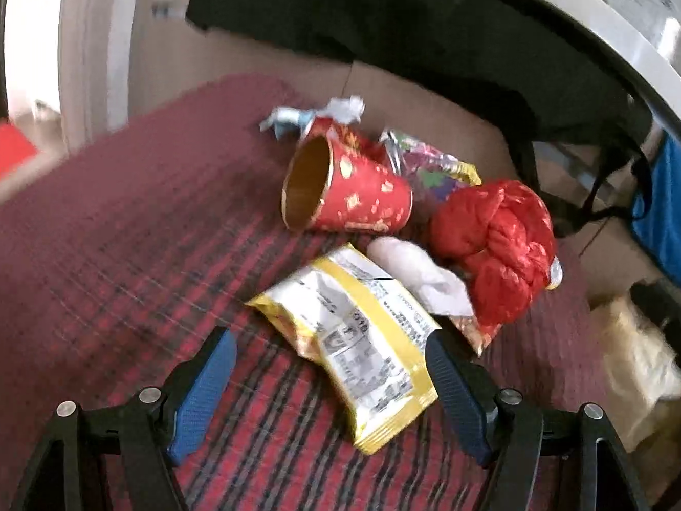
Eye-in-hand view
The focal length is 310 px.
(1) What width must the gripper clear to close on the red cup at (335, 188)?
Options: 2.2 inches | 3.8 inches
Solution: 2.2 inches
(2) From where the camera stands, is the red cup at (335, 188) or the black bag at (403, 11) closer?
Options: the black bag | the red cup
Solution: the red cup
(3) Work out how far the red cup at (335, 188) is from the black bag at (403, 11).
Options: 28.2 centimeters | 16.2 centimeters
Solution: 28.2 centimeters
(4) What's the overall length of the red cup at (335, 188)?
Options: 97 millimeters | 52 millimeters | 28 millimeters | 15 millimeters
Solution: 97 millimeters
